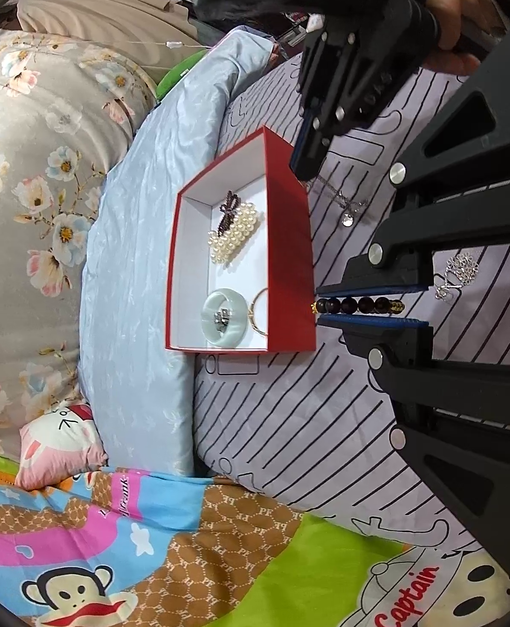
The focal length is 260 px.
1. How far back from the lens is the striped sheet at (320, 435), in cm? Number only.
21.6
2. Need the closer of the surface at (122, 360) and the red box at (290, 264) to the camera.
red box at (290, 264)
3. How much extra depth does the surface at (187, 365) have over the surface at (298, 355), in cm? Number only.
10.1
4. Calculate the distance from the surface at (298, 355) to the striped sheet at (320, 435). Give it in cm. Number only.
8.1
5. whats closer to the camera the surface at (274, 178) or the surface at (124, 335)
surface at (274, 178)
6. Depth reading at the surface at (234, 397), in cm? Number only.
30.6
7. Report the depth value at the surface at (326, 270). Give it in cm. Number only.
23.6
